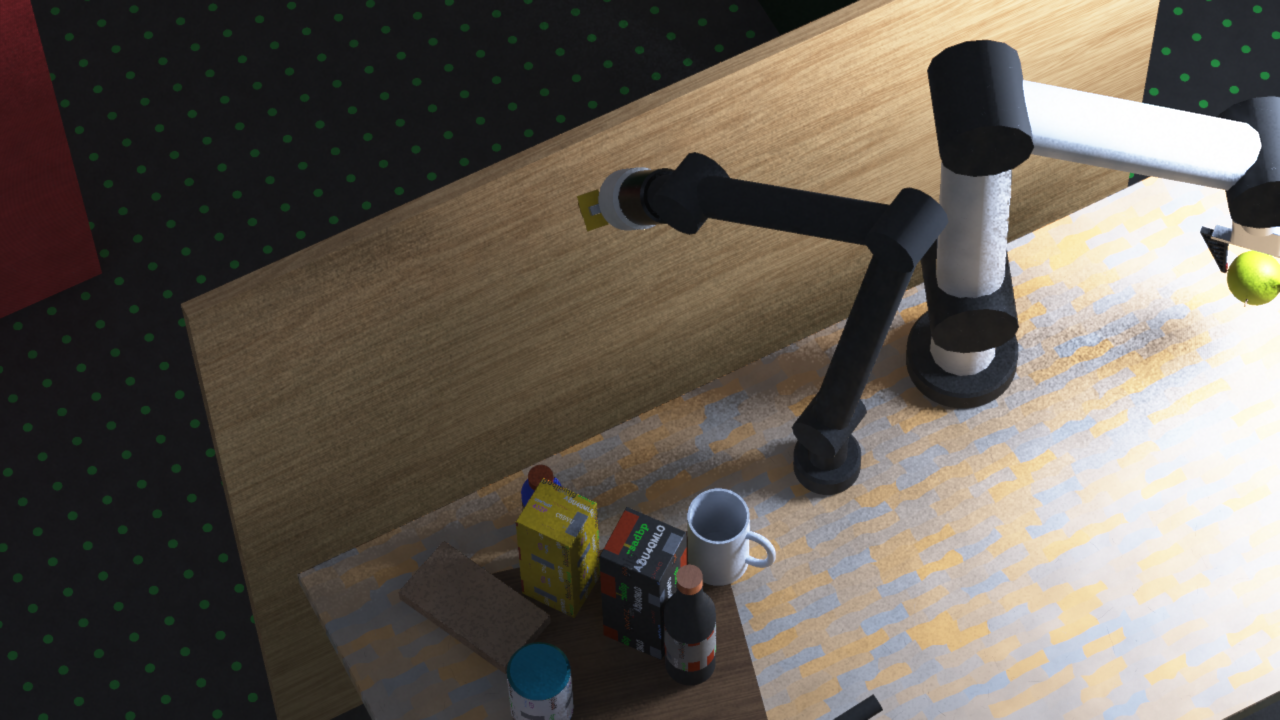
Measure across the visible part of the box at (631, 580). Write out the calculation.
Physical size ≈ 8.9 cm
Edges: (600, 572), (675, 591)
Apparent size = √((675 − 600)² + (591 − 572)²) = 77 px
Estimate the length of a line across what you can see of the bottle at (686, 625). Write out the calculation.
Physical size ≈ 5.9 cm
Edges: (664, 625), (715, 625)
Apparent size = 715 − 664 = 51 px
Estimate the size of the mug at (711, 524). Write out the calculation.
Physical size ≈ 10.9 cm
Edges: (695, 498), (742, 573)
Apparent size = √((742 − 695)² + (573 − 498)²) = 89 px
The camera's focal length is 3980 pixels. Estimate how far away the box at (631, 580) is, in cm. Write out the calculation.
Depth = focal length × physical size ÷ apparent size = 3980 × 8.9 ÷ 77 = 460.0 cm
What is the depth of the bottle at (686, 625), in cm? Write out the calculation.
Depth = focal length × physical size ÷ apparent size = 3980 × 5.9 ÷ 51 = 460.4 cm
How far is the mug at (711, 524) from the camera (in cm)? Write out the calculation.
Depth = focal length × physical size ÷ apparent size = 3980 × 10.9 ÷ 89 = 487.4 cm
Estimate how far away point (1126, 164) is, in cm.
446.7
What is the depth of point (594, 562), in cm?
472.2
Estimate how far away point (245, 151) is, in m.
6.158
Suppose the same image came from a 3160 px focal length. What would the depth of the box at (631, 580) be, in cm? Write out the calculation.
Depth = focal length × physical size ÷ apparent size = 3160 × 8.9 ÷ 77 = 365.2 cm
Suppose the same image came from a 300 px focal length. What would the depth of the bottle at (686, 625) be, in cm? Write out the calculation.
Depth = focal length × physical size ÷ apparent size = 300 × 5.9 ÷ 51 = 34.7 cm
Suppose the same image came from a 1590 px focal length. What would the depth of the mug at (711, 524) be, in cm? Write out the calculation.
Depth = focal length × physical size ÷ apparent size = 1590 × 10.9 ÷ 89 = 194.7 cm
